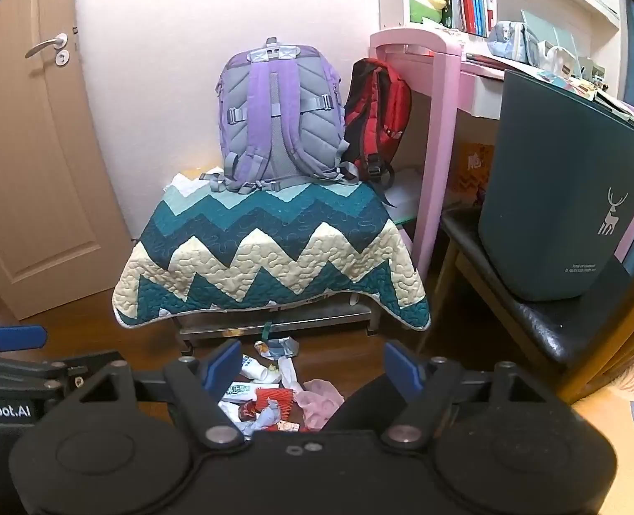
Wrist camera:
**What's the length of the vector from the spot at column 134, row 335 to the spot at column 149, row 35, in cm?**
100.1

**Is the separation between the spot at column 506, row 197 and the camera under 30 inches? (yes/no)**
yes

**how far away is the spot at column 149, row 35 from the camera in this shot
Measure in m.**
0.681

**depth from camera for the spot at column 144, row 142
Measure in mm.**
901

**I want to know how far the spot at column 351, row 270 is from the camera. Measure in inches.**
28.0

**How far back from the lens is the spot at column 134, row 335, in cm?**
90.1

